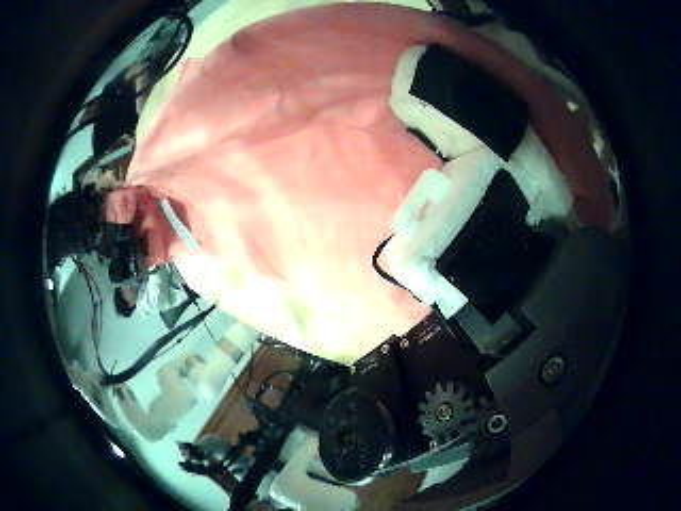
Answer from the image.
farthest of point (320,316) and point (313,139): point (320,316)
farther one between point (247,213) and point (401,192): point (247,213)
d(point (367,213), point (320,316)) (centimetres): 18.2
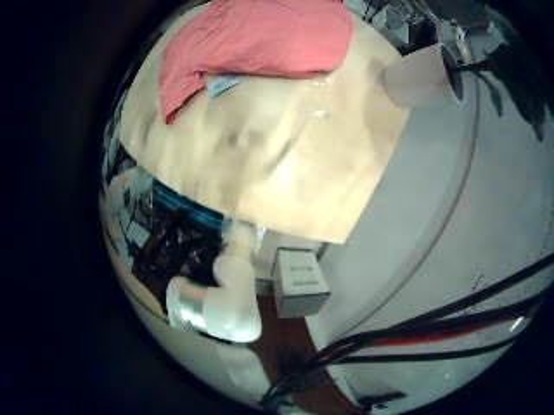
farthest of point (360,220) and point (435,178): point (360,220)
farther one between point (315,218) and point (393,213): point (393,213)
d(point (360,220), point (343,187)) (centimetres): 69.6
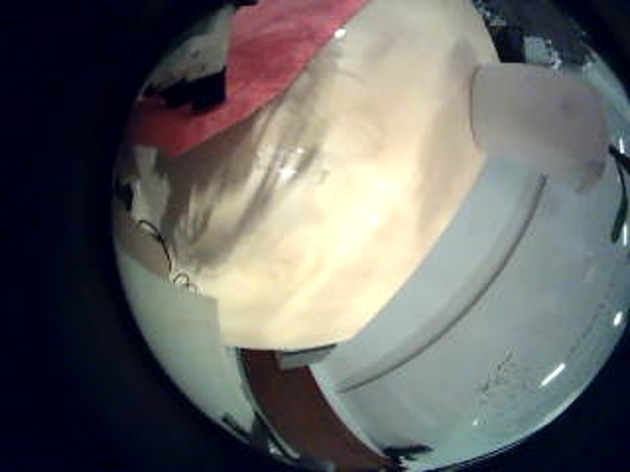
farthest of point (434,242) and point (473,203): point (473,203)
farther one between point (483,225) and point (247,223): point (483,225)
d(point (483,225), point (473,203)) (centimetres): 11.4
